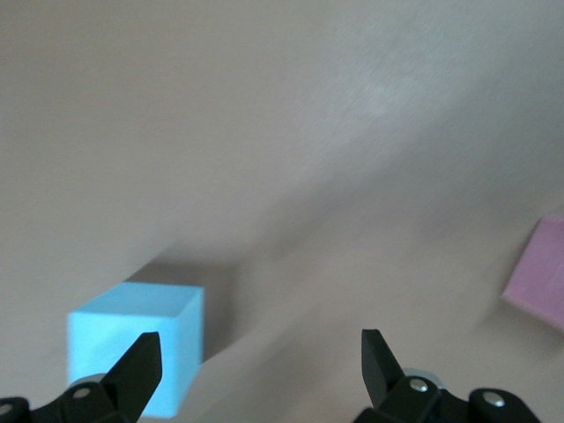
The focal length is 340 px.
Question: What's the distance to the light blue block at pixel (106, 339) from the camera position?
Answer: Approx. 0.191 m.

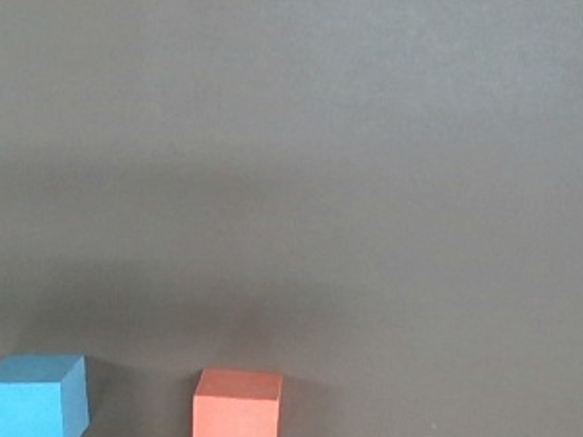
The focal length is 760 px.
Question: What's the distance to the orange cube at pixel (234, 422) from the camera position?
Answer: Approx. 0.543 m.

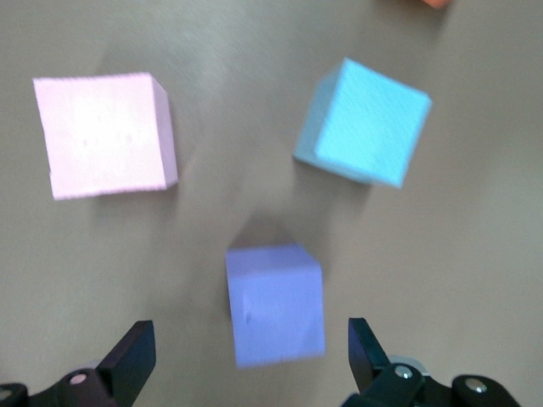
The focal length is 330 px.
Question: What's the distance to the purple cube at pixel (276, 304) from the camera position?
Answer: Approx. 0.207 m.

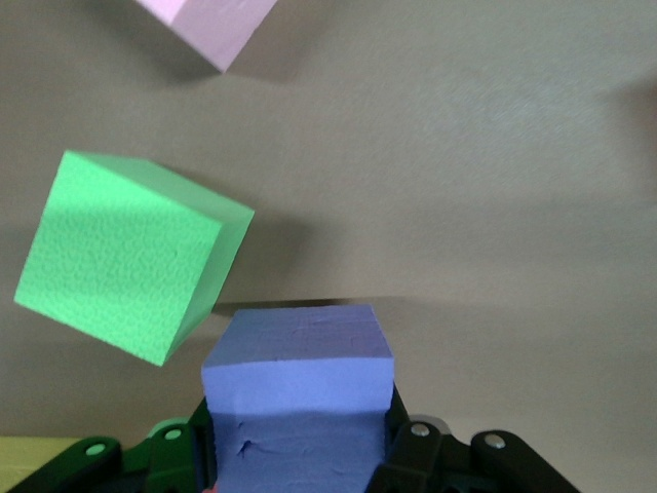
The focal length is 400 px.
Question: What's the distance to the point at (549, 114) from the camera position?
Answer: Approx. 0.190 m.

